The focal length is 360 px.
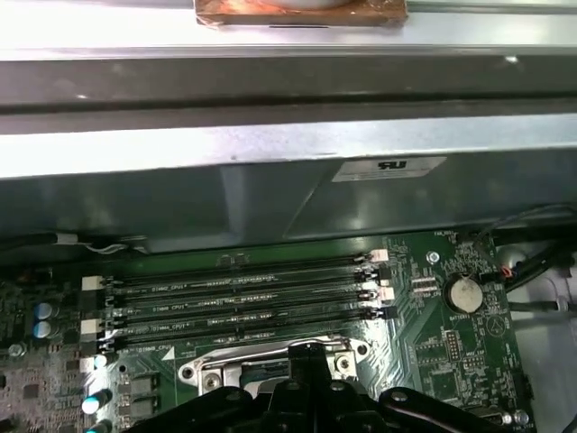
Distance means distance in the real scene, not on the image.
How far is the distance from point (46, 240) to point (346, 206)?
0.120 m

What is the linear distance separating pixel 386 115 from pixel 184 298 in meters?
0.159

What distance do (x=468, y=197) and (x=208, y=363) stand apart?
14.7 centimetres

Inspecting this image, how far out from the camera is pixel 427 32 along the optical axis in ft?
0.897

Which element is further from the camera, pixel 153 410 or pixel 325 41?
pixel 325 41

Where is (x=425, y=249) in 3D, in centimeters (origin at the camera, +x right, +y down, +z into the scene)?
(8.4, 1.8, 21.6)

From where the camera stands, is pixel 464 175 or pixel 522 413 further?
pixel 522 413

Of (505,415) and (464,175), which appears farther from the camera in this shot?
(505,415)

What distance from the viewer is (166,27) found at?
0.810 ft

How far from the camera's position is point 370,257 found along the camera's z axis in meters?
0.194

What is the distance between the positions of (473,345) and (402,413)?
13.2 centimetres

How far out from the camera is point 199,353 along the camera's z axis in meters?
0.187

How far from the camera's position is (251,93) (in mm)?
58

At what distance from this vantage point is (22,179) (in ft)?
0.172

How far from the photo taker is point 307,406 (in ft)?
0.319

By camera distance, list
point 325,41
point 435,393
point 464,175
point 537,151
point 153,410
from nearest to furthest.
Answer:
point 537,151, point 464,175, point 153,410, point 435,393, point 325,41

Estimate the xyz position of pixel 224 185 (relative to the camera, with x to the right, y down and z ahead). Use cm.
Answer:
(-1.8, -1.0, 10.3)

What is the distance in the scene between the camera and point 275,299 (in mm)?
196

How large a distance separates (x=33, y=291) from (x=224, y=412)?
14.4 cm

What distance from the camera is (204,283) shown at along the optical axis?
193 mm

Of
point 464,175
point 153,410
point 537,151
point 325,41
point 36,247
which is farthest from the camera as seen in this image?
point 325,41

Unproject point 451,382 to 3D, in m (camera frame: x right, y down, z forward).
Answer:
(0.093, 0.092, 0.200)

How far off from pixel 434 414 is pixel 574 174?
10.4 cm
